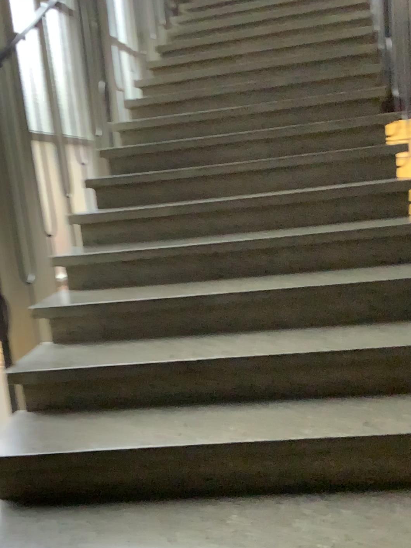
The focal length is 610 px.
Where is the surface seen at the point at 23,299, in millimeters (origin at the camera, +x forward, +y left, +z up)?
(3126, 931, -132)

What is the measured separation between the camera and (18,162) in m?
2.92

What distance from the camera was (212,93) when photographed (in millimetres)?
4017

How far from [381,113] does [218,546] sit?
252 centimetres

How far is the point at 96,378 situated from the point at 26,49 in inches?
71.7

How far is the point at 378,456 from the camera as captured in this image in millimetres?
1722

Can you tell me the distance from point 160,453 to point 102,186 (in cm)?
188

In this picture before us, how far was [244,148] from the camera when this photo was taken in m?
3.32

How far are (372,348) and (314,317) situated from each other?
349mm

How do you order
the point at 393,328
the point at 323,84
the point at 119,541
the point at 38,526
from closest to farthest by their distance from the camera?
the point at 119,541 < the point at 38,526 < the point at 393,328 < the point at 323,84

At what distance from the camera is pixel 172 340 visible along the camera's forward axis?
220cm

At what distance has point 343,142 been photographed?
10.4 ft

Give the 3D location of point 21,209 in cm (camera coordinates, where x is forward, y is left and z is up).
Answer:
(297, 89, 31)

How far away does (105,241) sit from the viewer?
2.94 meters

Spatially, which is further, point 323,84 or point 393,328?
point 323,84

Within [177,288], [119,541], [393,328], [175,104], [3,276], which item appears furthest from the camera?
[175,104]

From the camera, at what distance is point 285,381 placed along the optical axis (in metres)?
2.02

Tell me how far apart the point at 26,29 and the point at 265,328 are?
194 centimetres

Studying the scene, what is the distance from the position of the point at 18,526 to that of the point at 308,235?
5.19 ft

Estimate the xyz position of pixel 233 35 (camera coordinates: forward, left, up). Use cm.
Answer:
(497, -22, 190)

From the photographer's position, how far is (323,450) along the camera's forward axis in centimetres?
173

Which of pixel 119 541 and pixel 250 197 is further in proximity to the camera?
pixel 250 197
